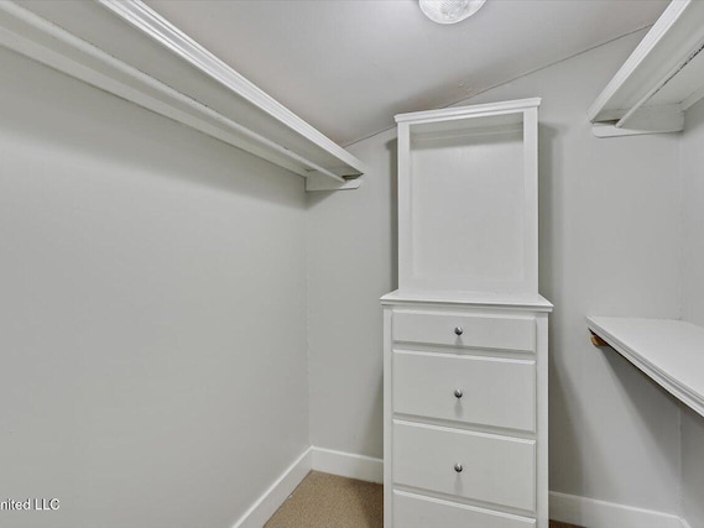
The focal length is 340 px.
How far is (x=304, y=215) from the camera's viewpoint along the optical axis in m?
1.98

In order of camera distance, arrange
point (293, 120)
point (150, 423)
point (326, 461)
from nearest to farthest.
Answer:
point (150, 423) → point (293, 120) → point (326, 461)

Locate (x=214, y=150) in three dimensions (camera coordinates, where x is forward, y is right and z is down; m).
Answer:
(1.29, -0.52, -0.43)

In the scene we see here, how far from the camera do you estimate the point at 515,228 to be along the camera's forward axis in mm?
1587

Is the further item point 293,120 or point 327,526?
point 327,526

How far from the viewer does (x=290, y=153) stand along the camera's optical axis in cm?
148

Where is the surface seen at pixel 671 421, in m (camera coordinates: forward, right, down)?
(1.48, 1.36, 0.67)

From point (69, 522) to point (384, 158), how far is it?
1790mm

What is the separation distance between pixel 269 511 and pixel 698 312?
198 centimetres

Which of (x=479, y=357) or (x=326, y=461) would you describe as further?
(x=326, y=461)

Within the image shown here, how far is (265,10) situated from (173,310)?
0.94 meters

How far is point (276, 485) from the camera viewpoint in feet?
5.37

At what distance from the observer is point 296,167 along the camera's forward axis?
1.80 m

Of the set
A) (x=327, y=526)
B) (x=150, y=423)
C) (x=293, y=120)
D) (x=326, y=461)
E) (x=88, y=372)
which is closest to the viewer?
(x=88, y=372)

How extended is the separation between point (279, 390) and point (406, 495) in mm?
729

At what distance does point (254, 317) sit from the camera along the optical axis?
1.51 m

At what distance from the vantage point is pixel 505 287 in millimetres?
1550

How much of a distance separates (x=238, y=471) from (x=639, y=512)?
1727 mm

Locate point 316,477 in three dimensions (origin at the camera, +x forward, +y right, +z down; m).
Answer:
(1.91, -0.20, 1.19)

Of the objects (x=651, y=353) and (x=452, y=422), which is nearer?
(x=651, y=353)

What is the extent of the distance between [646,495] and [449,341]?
1.15m

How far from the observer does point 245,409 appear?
4.74 ft

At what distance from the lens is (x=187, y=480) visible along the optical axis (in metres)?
1.15
